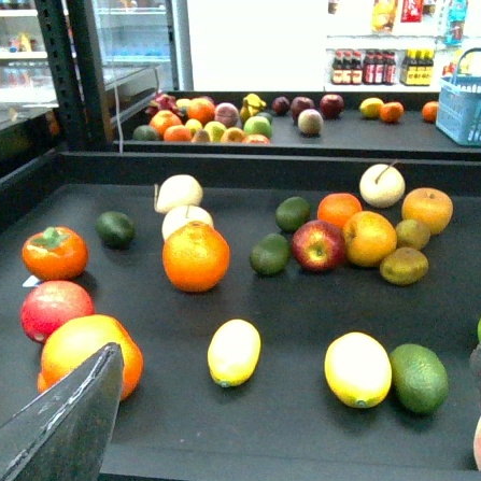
**Question:** If the slimmer yellow fruit @ (234, 351) slid into the lemon @ (358, 367), which way would the lemon @ (358, 367) get knocked from the camera's view, left or right?
**Answer:** right

**Question:** If you removed whichever of the lemon @ (358, 367) or the slimmer yellow fruit @ (234, 351) is further right in the image, which would remain?
**Answer:** the slimmer yellow fruit

**Question:** Pushing the avocado @ (418, 377) from its right side in the image, would it travel toward the edge or the middle of the photo?
**Answer:** the middle

**Question:** Which side of the frame should the arm head for if it wants to touch the avocado @ (418, 377): left or right?
**Answer:** right

